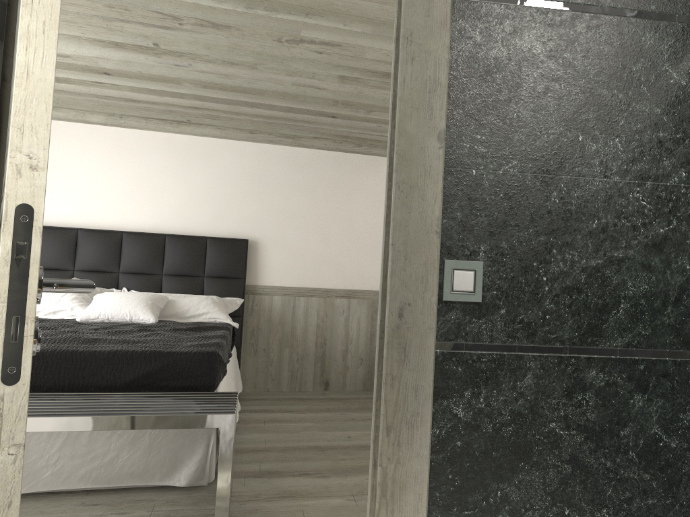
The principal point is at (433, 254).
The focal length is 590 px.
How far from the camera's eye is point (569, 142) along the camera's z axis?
192cm

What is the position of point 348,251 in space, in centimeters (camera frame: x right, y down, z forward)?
(-97, -3, 667)

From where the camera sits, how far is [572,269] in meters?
1.90

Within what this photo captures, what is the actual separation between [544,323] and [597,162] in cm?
55

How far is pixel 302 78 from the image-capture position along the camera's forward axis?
4554 mm

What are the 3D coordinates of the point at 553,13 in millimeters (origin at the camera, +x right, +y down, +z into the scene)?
(395, -791, 1930)

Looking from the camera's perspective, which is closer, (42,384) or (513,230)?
(513,230)

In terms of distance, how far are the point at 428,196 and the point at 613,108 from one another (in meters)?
0.69

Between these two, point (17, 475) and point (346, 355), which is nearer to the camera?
point (17, 475)

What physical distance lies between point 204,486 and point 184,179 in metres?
3.71

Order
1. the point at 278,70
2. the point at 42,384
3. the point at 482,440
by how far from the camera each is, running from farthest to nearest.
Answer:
the point at 278,70 → the point at 42,384 → the point at 482,440

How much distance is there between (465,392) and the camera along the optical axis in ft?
6.04

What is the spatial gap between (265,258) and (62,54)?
274 cm

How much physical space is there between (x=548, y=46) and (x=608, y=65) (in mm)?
211

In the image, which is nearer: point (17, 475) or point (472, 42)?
point (17, 475)

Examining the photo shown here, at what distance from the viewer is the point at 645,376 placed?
1914 millimetres

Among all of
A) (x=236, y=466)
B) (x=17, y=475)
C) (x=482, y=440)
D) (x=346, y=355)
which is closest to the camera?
(x=17, y=475)

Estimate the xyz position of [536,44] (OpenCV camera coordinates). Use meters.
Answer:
(0.34, -0.68, 1.92)

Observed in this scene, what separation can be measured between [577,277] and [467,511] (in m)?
0.81

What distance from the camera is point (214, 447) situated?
352 centimetres

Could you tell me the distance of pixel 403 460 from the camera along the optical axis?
1.79 metres

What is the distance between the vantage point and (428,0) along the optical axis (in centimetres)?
186

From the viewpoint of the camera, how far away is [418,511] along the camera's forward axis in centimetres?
179
